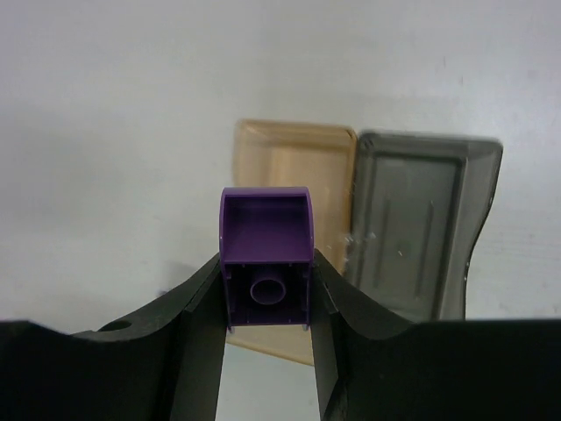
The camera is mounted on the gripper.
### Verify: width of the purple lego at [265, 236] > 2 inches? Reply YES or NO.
NO.

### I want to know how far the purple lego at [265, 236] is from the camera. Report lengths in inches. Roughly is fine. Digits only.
5

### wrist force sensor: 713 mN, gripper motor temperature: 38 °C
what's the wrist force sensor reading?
the wrist force sensor reads 713 mN.

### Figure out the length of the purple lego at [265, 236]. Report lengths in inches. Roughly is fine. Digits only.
2

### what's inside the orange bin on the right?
the bin on the right is grey, and it looks empty

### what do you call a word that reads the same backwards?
a palindrome

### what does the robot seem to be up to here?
probably putting a block in a bin

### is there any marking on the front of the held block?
yeah, a round ring shape

